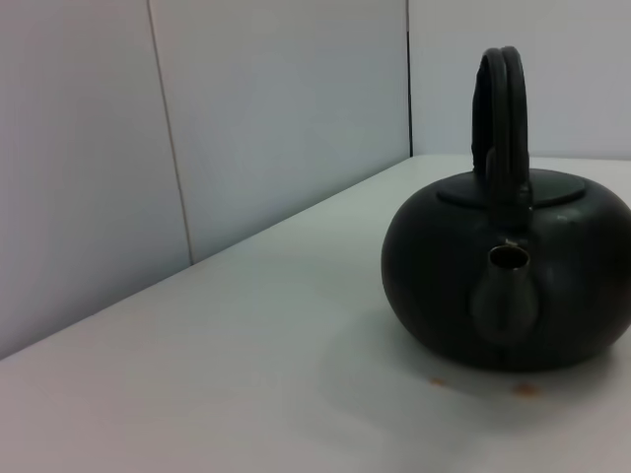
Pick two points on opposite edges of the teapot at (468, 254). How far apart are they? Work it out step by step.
Actual size ≈ 11.7 cm
Endpoints: (392, 308), (578, 177)
Size in the image = √((578 − 392)² + (308 − 177)²) = 228 px
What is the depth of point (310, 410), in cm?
29.8
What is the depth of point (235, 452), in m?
0.274
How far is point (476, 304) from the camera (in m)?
0.261
